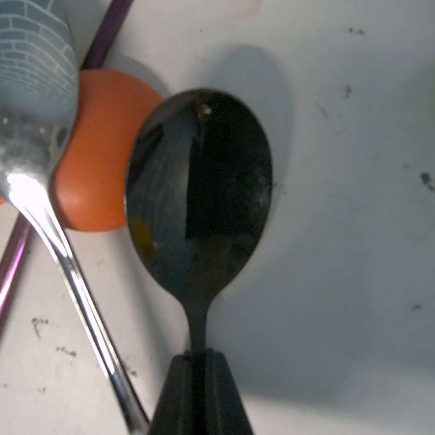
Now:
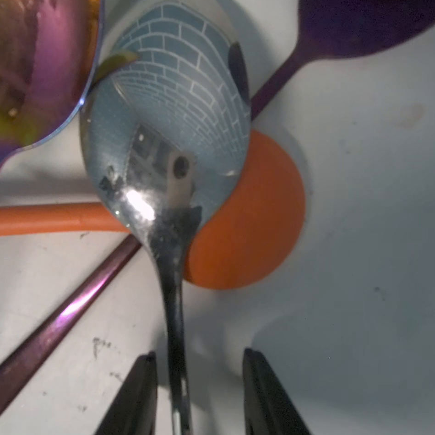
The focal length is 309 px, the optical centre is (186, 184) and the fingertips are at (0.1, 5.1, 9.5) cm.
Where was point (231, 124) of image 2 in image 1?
[70, 75]
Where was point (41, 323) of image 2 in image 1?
out of view
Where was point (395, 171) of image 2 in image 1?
[254, 62]
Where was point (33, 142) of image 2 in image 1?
out of view
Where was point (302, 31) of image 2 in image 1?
out of view
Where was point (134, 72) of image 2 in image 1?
out of view
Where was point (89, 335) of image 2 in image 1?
[27, 318]
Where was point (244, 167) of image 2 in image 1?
[80, 108]
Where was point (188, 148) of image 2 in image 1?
[46, 112]
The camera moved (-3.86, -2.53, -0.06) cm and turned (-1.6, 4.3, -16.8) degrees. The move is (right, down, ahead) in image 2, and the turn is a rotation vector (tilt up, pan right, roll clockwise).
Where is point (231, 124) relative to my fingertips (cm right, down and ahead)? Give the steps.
Same point in image 1: (70, 75)
Lens distortion: small
Corrected for the turn = (70, 75) rotated by (1.6, -4.3, 16.8) degrees = (81, 28)
Shift in x = 81 - 231 = -150 px
Pixels from centre = 81 - 186 = -105 px
Depth = (focal length · move right - pixels from centre · move ahead) / shift = (309 · (-3.86) - (-105) · (-0.06)) / (-150) = (-1192.74 - 6.3) / (-150) = -1199.04 / (-150) = 8.0 cm
Right of the camera = (x - centre x) · depth / focal length = (231 - 186) · 8.0 / 309 = 1.2 cm
Down from the camera = (y - centre y) · depth / focal length = (124 - 184) · 8.0 / 309 = -1.6 cm
From the fingertips = (right, down, depth) - fingertips = (1.2, -1.6, 8.0) - (0.1, 5.1, 9.5) = (1.1, -6.7, -1.5) cm
Would closing now pinch that exact spot? no
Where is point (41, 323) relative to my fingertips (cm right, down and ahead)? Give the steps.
Same point in image 1: out of view, so can't triangulate
Estimated depth ≈ 10.1 cm
Right of the camera ≈ -4.8 cm
Down from the camera ≈ 4.2 cm
From the fingertips = (right, down, depth) - fingertips = (-4.8, 4.2, 10.1) - (0.1, 5.1, 9.5) = (-4.9, -0.9, 0.6) cm
Would closing now pinch that exact spot? maybe
